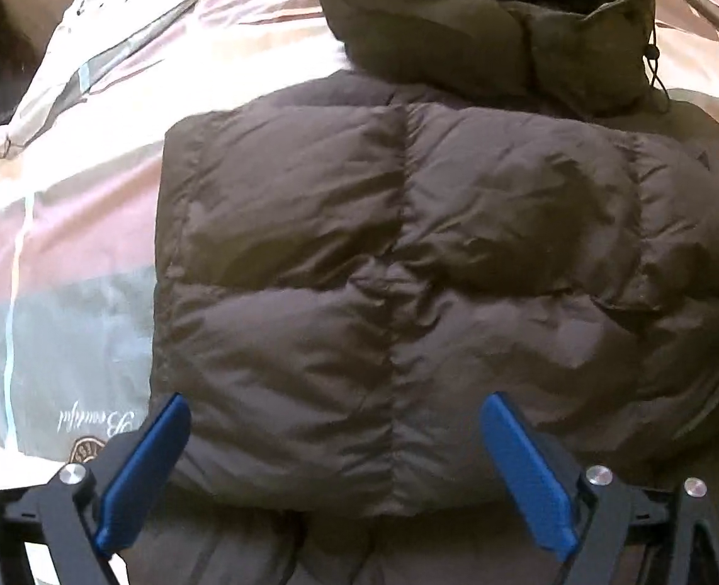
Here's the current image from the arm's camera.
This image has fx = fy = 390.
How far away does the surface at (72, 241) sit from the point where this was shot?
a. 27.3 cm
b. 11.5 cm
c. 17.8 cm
a.
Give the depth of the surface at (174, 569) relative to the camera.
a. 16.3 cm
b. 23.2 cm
a.
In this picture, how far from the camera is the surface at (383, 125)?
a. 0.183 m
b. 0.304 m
a.
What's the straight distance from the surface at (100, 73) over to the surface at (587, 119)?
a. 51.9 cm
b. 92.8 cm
a.
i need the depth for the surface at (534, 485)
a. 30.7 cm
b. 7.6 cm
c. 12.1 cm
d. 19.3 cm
b.
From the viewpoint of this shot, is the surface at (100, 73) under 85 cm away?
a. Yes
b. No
a.
